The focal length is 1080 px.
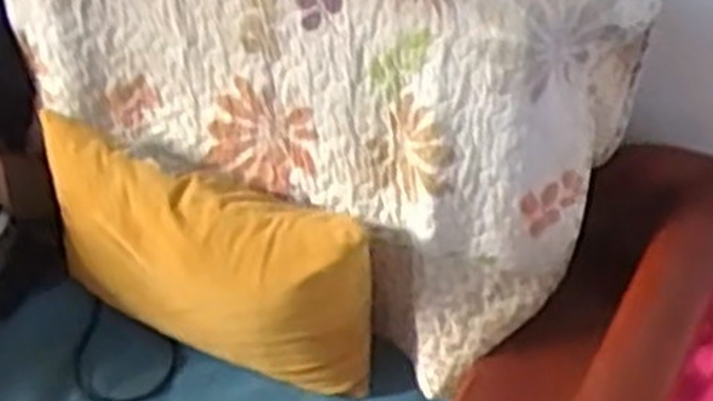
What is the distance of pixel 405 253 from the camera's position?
53.68 inches

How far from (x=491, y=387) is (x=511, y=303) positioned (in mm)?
104

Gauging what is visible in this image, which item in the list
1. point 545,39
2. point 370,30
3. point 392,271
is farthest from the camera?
point 392,271

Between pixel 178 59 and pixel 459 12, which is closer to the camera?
pixel 459 12

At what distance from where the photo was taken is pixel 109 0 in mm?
1465

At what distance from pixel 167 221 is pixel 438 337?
0.375 metres

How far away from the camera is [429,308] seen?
130.0cm

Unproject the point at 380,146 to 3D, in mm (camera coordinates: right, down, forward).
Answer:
(29, -66, 1313)

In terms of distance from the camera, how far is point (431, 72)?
1196mm

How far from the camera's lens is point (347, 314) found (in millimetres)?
1336

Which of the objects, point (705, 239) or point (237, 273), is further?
point (237, 273)

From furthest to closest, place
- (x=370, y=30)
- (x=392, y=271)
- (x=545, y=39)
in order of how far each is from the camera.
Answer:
(x=392, y=271) > (x=370, y=30) > (x=545, y=39)

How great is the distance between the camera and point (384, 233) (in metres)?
1.366

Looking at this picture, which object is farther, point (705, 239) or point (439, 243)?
point (439, 243)

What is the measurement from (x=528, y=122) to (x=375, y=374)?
18.84 inches

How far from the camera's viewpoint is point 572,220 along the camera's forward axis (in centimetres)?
123.3

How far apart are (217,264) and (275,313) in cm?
9.4

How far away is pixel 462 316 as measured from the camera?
129.4cm

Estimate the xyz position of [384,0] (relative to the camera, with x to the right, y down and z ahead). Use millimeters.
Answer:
(31, -223, 1209)

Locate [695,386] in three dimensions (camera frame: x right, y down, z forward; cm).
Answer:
(37.4, 20.5, 116.9)

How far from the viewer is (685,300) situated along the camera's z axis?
1137mm

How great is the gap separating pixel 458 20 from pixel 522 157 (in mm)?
166

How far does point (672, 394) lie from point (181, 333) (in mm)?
663
